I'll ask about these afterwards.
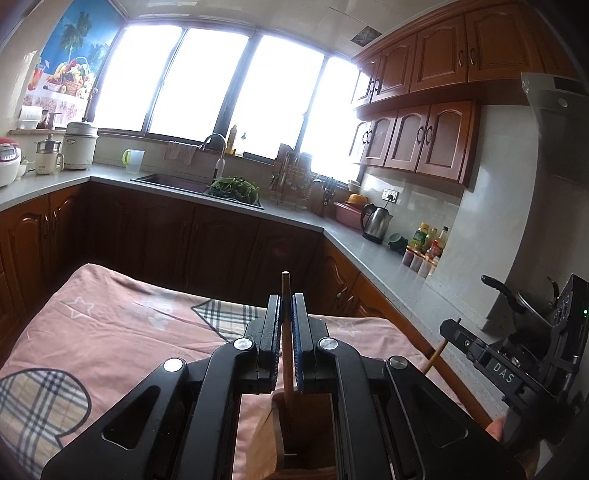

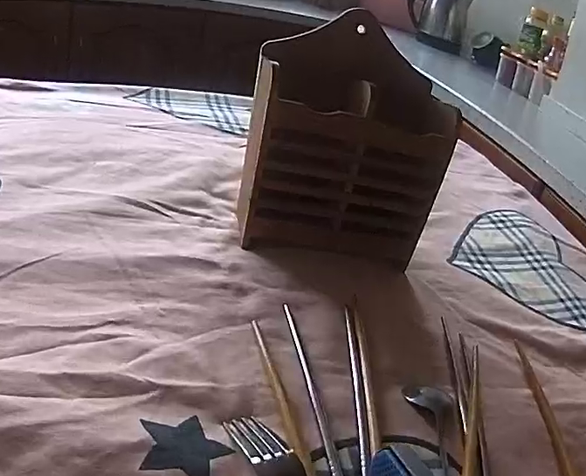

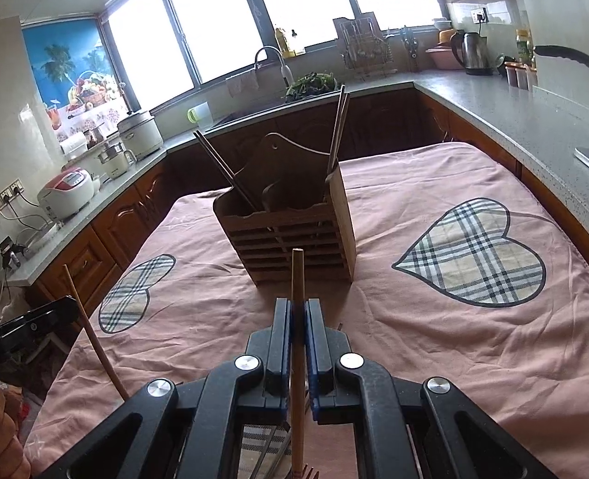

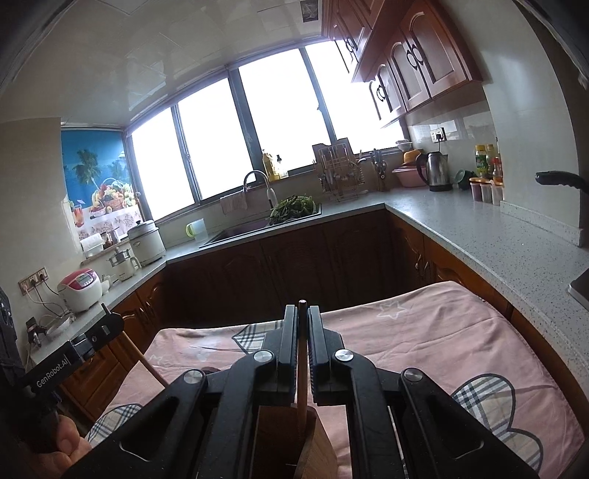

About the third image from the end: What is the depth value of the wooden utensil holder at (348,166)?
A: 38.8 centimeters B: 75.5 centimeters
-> A
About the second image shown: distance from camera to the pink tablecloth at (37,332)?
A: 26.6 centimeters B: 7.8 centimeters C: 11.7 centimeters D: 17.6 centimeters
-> A
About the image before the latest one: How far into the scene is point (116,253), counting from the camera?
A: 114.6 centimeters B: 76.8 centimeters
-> A
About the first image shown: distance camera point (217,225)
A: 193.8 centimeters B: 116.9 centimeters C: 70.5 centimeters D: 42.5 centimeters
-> B
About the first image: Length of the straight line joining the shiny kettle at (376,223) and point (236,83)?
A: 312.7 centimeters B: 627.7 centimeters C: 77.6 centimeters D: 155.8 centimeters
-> D
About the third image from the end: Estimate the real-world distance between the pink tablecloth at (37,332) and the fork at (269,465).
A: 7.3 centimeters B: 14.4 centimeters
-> B
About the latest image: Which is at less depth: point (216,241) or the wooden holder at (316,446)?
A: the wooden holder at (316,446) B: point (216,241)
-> A
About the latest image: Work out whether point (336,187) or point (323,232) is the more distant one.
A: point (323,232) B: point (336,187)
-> B
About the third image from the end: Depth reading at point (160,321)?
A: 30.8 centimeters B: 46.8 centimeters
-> A
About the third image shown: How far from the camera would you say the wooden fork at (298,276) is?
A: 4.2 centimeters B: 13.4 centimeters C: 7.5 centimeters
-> B
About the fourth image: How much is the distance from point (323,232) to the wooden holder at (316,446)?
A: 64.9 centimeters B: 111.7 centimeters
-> B
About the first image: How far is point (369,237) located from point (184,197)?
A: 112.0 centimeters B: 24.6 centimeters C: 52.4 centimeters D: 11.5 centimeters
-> A
